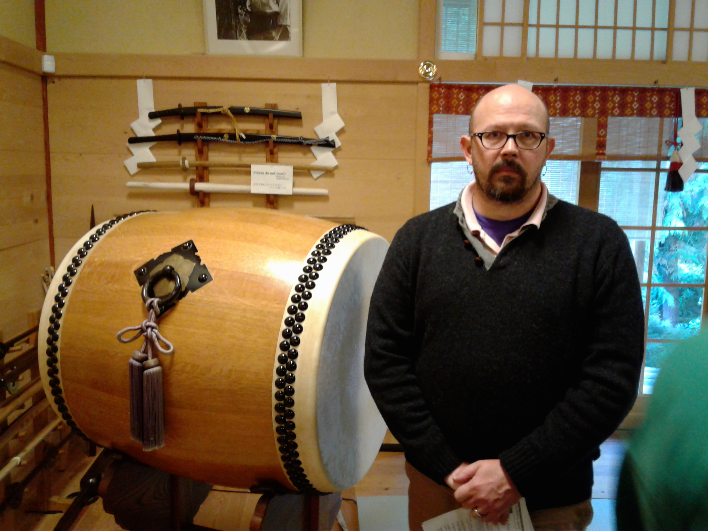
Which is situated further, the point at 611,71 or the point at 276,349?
the point at 611,71

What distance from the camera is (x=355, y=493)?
85.4 inches

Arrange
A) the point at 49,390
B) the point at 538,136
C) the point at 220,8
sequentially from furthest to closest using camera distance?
the point at 220,8
the point at 49,390
the point at 538,136

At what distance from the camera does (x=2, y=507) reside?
1.76 metres

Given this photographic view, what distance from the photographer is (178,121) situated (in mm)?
2504

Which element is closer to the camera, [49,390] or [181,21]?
[49,390]

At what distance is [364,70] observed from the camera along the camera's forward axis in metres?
2.45

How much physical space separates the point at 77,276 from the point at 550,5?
257 centimetres

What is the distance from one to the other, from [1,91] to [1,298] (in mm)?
934

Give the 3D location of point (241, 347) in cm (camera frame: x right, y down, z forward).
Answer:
(-28, 20, 117)

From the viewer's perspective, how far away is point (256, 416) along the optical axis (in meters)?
1.17

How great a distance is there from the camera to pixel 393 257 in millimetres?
1200

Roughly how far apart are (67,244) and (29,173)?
41 cm

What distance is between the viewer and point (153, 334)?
3.92 feet

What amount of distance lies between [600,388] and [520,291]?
26 centimetres

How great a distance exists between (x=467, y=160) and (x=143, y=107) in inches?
76.7

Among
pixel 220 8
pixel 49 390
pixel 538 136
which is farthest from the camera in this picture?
pixel 220 8

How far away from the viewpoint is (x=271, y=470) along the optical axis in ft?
4.08

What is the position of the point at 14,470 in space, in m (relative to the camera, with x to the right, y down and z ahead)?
(-1.44, 0.87, 2.03)

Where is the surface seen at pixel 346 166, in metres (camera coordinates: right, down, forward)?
(-0.04, -0.53, 2.54)

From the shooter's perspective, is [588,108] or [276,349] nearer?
[276,349]

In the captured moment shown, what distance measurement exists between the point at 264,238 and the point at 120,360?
19.6 inches

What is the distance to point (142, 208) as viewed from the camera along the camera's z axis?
8.40 feet
